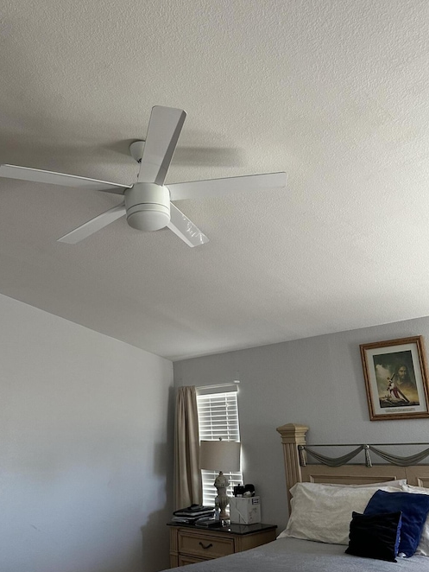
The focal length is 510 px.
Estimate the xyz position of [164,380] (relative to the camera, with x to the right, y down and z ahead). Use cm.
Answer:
(-53, 100, 536)

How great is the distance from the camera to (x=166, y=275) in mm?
3629

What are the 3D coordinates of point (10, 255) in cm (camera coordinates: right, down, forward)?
(-145, -22, 362)

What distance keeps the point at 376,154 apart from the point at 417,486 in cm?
236

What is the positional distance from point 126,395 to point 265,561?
2.42 meters

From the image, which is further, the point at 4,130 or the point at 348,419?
the point at 348,419

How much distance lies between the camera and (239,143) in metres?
2.32

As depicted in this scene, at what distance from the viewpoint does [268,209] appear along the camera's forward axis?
9.11 ft

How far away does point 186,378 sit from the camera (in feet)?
17.5

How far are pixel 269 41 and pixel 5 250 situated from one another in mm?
2468

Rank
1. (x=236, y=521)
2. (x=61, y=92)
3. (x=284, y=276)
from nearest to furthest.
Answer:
(x=61, y=92), (x=284, y=276), (x=236, y=521)

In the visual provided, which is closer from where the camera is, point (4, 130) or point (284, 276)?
point (4, 130)

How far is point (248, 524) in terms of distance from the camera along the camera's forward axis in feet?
13.8

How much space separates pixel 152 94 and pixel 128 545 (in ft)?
13.3

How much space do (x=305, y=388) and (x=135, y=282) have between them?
171 centimetres

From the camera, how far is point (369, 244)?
9.84 ft

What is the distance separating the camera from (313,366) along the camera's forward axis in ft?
14.2

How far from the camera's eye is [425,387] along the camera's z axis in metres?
3.65

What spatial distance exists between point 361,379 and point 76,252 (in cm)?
236

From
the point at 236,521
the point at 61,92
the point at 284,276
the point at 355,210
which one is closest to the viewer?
the point at 61,92

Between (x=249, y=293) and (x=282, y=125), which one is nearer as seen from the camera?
(x=282, y=125)

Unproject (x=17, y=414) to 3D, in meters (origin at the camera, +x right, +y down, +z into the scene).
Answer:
(-1.62, 1.06, 4.13)

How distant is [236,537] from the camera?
392cm
